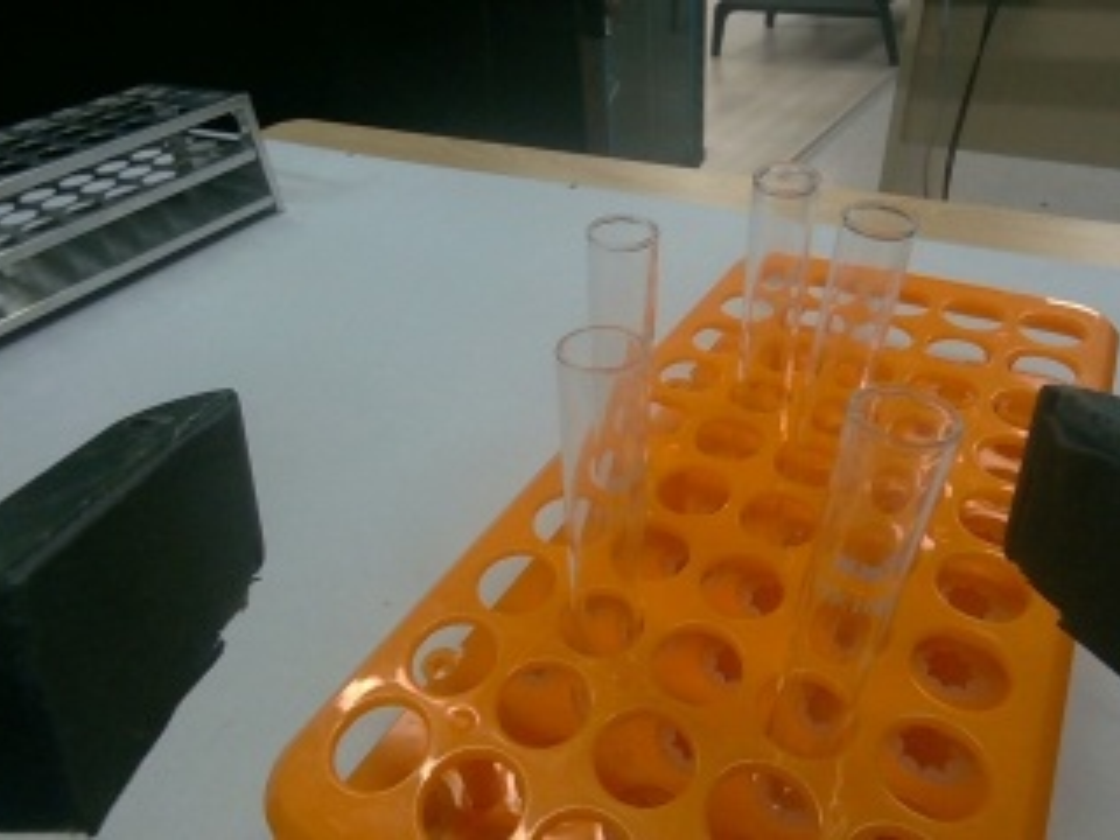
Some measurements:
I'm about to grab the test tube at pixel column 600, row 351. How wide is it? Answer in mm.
around 14 mm
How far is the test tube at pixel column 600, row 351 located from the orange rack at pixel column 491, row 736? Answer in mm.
around 75 mm
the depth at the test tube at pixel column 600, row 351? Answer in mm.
around 128 mm
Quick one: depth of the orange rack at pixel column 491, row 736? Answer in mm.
around 143 mm
